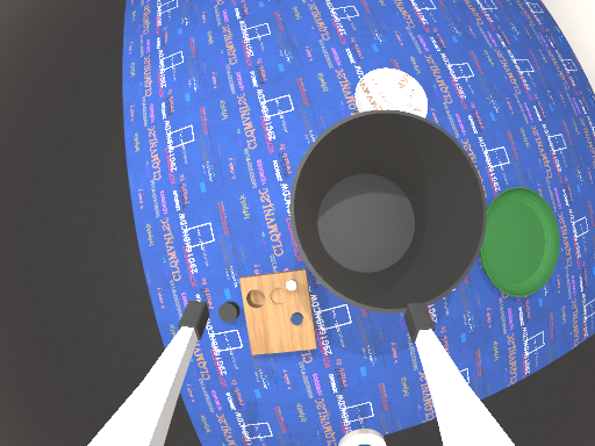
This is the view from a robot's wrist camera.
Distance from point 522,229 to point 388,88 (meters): 0.362
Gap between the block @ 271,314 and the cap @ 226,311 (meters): 0.017
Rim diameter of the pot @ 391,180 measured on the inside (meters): 0.209
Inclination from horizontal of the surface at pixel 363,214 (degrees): 0
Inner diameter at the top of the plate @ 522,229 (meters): 0.195
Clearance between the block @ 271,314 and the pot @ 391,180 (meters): 0.033
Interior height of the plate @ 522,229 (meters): 0.024
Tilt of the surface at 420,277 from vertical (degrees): 7
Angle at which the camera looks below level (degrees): 84
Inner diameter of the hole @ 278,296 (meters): 0.026
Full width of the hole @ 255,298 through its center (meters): 0.030
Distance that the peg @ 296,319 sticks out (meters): 0.010
